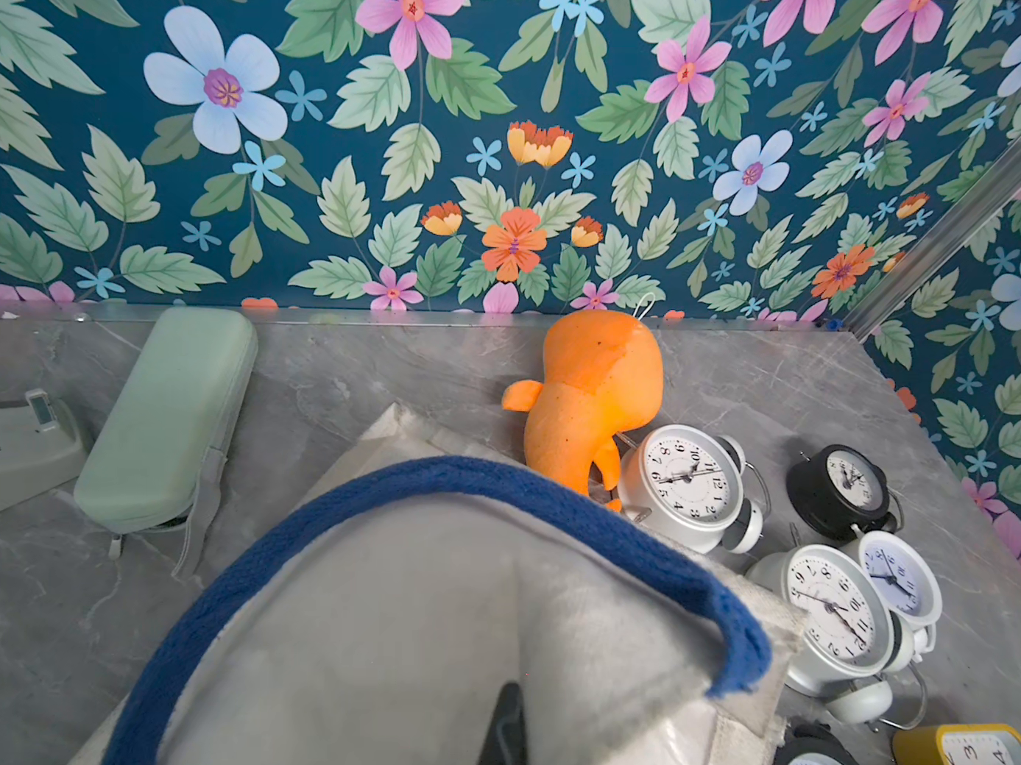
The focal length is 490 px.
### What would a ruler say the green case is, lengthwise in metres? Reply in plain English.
A ruler laid along the green case would read about 0.172 meters.

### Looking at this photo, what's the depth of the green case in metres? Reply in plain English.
Along the camera's viewing axis, the green case is 0.351 meters out.

